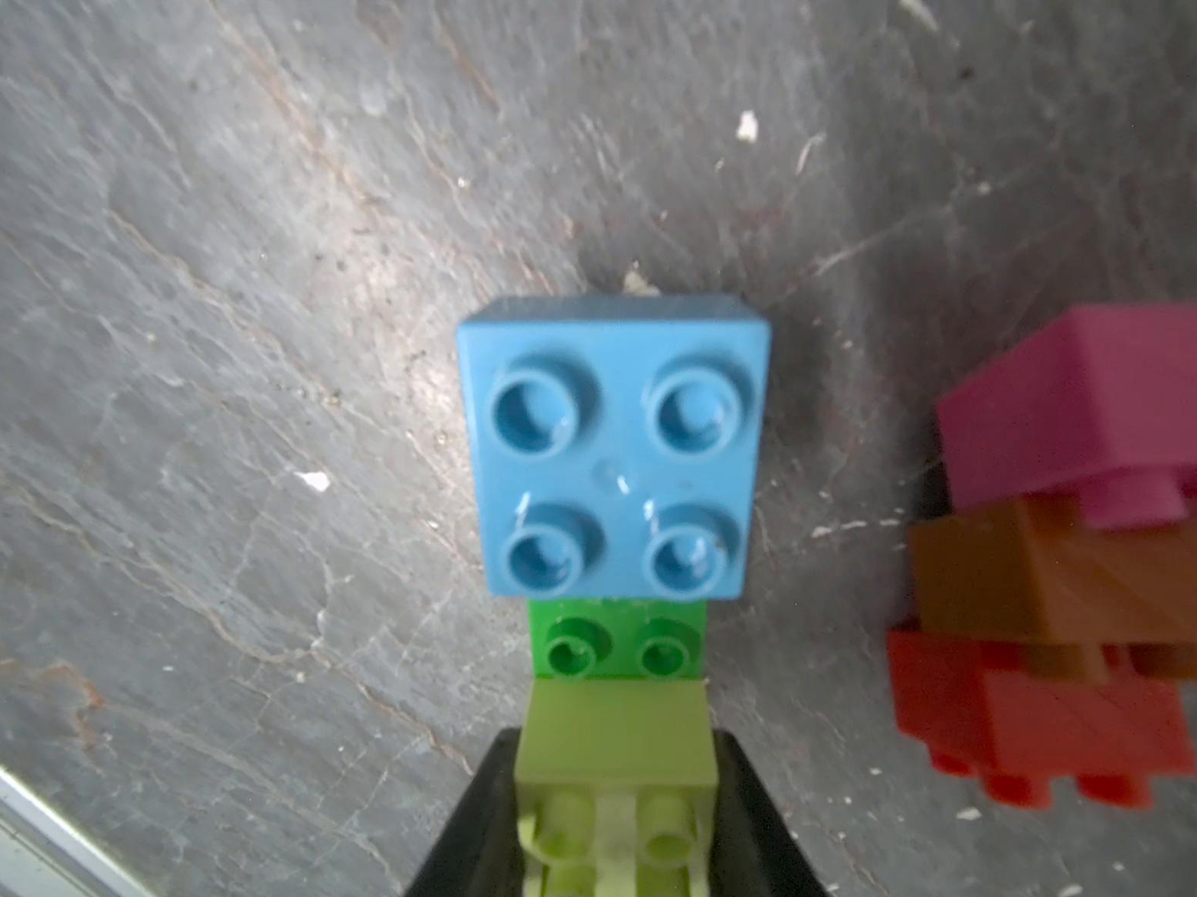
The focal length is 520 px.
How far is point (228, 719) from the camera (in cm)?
12.8
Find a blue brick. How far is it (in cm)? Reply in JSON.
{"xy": [614, 445], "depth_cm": 5.6}
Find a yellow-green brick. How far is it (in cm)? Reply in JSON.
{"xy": [617, 735], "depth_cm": 8.3}
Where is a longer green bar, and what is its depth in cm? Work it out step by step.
Location: (617, 643)
Edges: (531, 640), (704, 640)
Apparent size = 704 - 531 = 173 px
Actual size ~ 3.0 cm
Distance from the camera = focal length * actual size / apparent size = 520 * 3.0 / 173 = 9.0 cm
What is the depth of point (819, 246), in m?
0.08
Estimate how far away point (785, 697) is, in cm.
12.3
